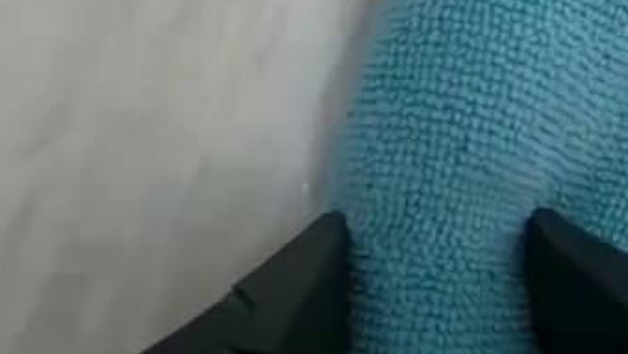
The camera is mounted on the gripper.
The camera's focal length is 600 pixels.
- Is pixel (134, 145) farther from the camera than pixel (430, 212), or is it the other way around?
A. pixel (134, 145)
B. pixel (430, 212)
- A. pixel (134, 145)
- Of pixel (260, 139) and pixel (406, 132), which has the smaller depth?
A. pixel (406, 132)
B. pixel (260, 139)
- A. pixel (406, 132)
- Give me the range from the camera to pixel (147, 28).
A. 81 millimeters
B. 123 millimeters
C. 186 millimeters
D. 54 millimeters
- B. 123 millimeters
- Please tell me the depth of pixel (249, 195) as seen from the camera.
A. 58 millimeters
B. 550 millimeters
C. 123 millimeters
D. 260 millimeters
- C. 123 millimeters
- Estimate the camera's range to pixel (82, 126).
A. 78 millimeters
B. 51 millimeters
C. 119 millimeters
- C. 119 millimeters
